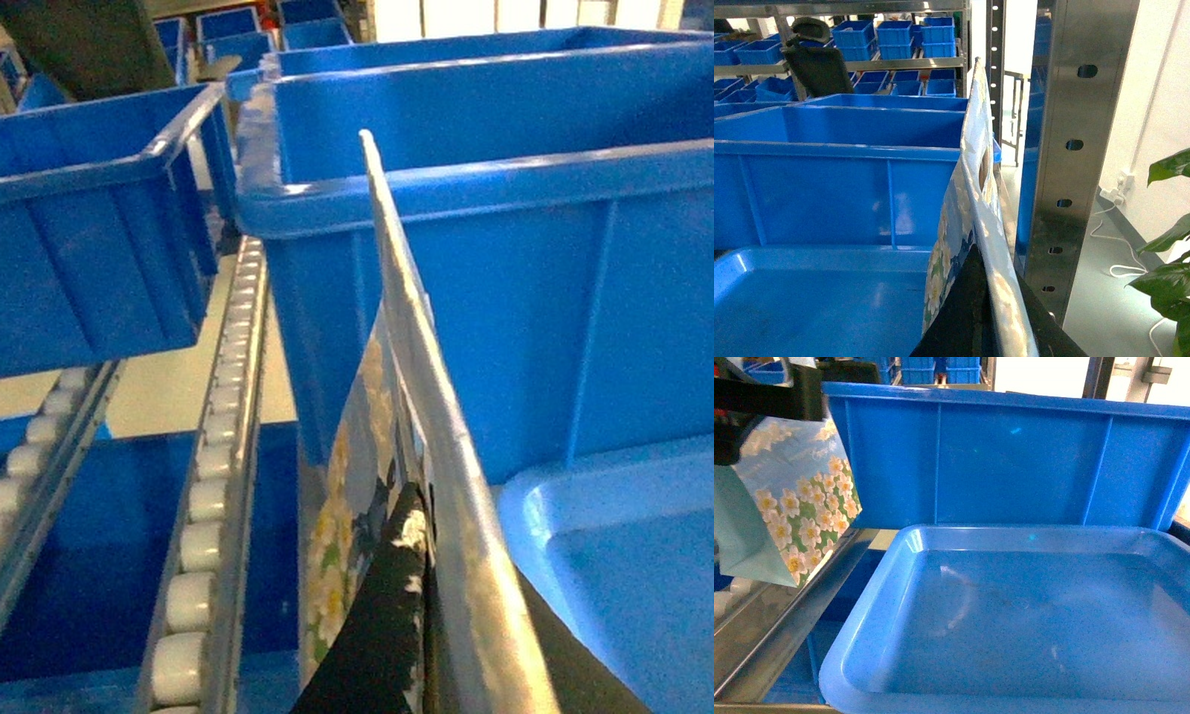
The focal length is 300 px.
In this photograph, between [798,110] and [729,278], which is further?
[798,110]

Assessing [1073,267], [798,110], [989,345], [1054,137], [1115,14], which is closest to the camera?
[989,345]

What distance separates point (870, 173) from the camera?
15.15 inches

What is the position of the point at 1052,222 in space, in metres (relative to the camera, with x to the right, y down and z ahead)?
(0.077, 0.031, 0.246)

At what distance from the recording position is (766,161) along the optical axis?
375mm

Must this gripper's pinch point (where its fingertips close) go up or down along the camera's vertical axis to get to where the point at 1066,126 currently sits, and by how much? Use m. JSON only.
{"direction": "up", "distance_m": 0.064}

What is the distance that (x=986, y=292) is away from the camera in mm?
78

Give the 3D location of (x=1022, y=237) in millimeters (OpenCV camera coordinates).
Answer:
(60, 49, 281)

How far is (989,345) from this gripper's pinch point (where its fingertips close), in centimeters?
3.5

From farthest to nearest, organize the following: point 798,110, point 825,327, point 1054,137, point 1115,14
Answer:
point 798,110, point 825,327, point 1054,137, point 1115,14

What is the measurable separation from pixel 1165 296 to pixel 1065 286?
854 millimetres

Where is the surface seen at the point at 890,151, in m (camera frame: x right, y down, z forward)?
(-0.085, -0.041, 0.369)

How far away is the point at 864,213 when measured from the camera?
1.346ft

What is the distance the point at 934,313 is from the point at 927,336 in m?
0.100

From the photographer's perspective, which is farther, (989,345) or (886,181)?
(886,181)

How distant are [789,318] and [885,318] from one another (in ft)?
0.371

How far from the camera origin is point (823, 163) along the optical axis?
0.379 meters

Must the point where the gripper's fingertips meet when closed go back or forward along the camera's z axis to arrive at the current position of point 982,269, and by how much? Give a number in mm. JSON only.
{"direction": "back", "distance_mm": 20}

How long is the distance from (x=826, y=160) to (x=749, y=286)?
19.7 centimetres

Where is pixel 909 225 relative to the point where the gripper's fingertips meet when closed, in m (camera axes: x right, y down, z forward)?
(-0.078, 0.033, 0.318)

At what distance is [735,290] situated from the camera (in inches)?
15.08

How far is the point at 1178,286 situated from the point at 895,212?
0.916 m

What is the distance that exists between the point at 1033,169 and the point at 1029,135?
0.027 m

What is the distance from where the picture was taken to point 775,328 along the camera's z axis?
336mm

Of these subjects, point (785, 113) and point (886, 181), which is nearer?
point (886, 181)

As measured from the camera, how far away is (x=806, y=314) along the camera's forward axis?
35.3cm

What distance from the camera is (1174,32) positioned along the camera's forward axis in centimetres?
107.9
